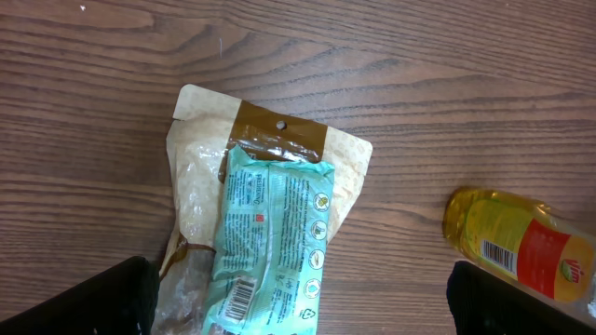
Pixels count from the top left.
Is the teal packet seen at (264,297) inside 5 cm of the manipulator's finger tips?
No

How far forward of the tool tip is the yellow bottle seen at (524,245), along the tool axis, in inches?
4 in from the fingertips.

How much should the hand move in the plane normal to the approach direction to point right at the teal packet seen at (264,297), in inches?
You'd move 1 in left and 4 in down.

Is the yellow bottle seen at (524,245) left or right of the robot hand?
My answer: right.

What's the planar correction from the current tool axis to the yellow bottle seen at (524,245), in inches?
It's 6 in right and 3 in down.

